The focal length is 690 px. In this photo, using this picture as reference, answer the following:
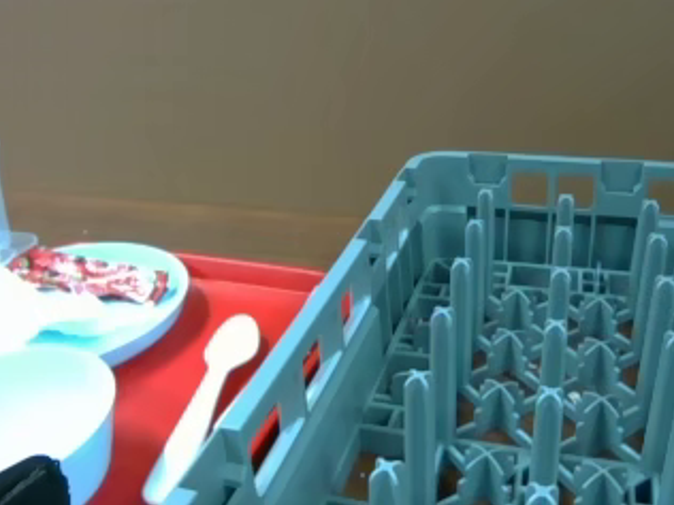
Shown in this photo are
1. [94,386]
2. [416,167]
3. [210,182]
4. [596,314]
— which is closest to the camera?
[94,386]

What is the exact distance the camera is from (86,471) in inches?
13.39

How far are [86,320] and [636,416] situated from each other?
35.9cm

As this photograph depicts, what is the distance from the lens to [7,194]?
0.784 meters

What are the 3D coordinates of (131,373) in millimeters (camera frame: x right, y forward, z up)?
(-129, 452, -77)

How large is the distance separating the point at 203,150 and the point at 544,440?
0.473 metres

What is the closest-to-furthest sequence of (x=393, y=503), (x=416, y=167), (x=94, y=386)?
1. (x=393, y=503)
2. (x=94, y=386)
3. (x=416, y=167)

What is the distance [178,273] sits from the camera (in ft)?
1.739

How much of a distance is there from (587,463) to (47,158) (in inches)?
25.31

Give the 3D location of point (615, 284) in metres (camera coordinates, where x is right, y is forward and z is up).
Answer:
(0.203, 0.489, -0.023)

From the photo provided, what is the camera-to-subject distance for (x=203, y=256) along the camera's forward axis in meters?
0.567

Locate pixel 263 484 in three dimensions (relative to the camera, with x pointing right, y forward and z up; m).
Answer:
(-0.028, 0.272, -0.090)

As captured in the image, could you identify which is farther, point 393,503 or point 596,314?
point 596,314

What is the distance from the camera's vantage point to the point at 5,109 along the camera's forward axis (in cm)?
75.6

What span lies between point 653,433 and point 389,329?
0.168 meters

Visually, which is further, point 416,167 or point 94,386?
point 416,167

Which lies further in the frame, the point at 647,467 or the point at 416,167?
the point at 416,167

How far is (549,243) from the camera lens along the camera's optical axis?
50.2 cm

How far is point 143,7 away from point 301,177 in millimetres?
214

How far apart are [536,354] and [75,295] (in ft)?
1.088

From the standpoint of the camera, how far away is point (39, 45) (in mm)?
709

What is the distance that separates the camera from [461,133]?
603mm

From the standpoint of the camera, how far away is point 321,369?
34.0cm
